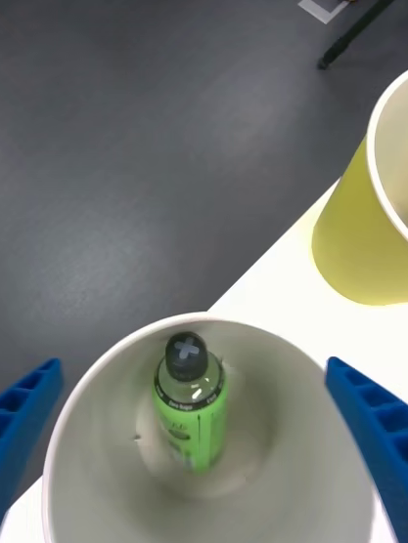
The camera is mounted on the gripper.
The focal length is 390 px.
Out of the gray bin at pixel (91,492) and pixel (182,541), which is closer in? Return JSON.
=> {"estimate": "gray bin at pixel (91,492)"}
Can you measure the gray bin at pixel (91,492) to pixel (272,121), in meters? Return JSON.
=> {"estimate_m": 1.39}
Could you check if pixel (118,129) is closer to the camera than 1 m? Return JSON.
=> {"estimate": false}
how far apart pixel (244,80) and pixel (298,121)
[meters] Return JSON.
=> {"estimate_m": 0.27}
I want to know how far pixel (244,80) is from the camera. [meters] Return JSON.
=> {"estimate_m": 1.46}
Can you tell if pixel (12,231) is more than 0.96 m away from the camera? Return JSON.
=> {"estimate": true}
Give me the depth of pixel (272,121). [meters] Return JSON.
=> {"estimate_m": 1.42}
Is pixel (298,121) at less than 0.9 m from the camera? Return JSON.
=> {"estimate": false}
